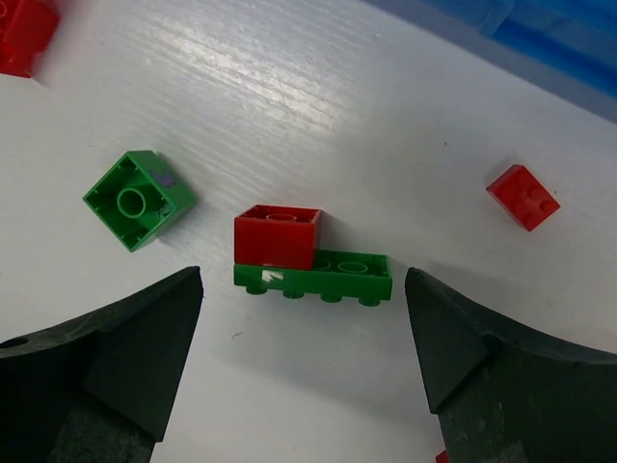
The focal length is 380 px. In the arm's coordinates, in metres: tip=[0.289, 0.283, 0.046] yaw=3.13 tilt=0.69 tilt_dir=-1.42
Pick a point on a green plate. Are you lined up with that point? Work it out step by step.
Green plate: at (330, 282)
Spot straight below the gripper: (302, 276)
Gap right in the image: about 0.010 m
Gap up in the image: about -0.002 m
Image right, in the arm's axes = (cos(yaw), sin(yaw)) = (cos(3.13), sin(3.13)) = (-1.000, 0.012)
Image up, in the arm's axes = (-sin(yaw), cos(yaw)) = (-0.012, -1.000)
Move = gap right * image right + gap up * image up = 0.010 * (-1.000, 0.012) + (-0.002) * (-0.012, -1.000) = (-0.010, 0.002) m
Goal = tip + move = (0.289, 0.283) + (-0.010, 0.002) = (0.279, 0.285) m
Length of the move = sqrt((-0.010)^2 + 0.002^2) = 0.010 m
Lined up (within 0.02 m)? 0.010 < 0.02, so yes
